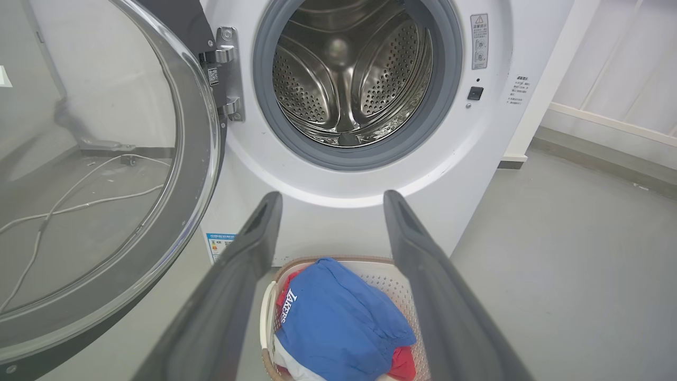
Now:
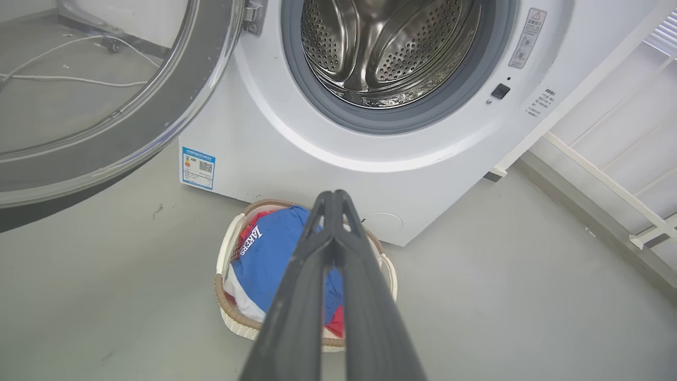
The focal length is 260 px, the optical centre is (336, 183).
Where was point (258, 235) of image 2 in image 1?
[293, 298]
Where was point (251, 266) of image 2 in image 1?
[295, 332]
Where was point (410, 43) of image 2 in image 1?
[383, 74]
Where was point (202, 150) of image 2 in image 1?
[224, 231]
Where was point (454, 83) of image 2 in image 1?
[430, 100]
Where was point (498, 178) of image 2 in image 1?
[520, 164]
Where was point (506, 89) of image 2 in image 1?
[480, 89]
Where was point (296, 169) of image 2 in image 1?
[313, 222]
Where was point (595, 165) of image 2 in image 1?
[616, 118]
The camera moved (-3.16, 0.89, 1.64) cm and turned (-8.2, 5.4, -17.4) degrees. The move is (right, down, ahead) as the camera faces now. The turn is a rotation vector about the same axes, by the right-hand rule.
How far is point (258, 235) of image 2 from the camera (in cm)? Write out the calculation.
Same point in image 1: (293, 298)
Lens distortion: small
Without the rotation = (293, 298) rotated by (8.2, -5.4, 17.4) degrees = (244, 238)
Disparity in x = 244 - 258 = -14 px
Pixels from centre = 244 - 336 = -92 px
Depth = (focal length * move right - pixels from centre * move ahead) / disparity = (260 * (-3.16) - (-92) * 1.64) / (-14) = (-821.6 - (-150.88)) / (-14) = -670.72 / (-14) = 47.9 cm
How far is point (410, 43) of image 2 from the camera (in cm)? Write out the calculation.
Same point in image 1: (383, 74)
Lens distortion: small
Without the rotation = (383, 74) rotated by (8.2, -5.4, 17.4) degrees = (398, 47)
Disparity in x = 398 - 410 = -12 px
Pixels from centre = 398 - 336 = 62 px
Depth = (focal length * move right - pixels from centre * move ahead) / disparity = (260 * (-3.16) - 62 * 1.64) / (-12) = (-821.6 - 101.68) / (-12) = -923.28 / (-12) = 76.9 cm
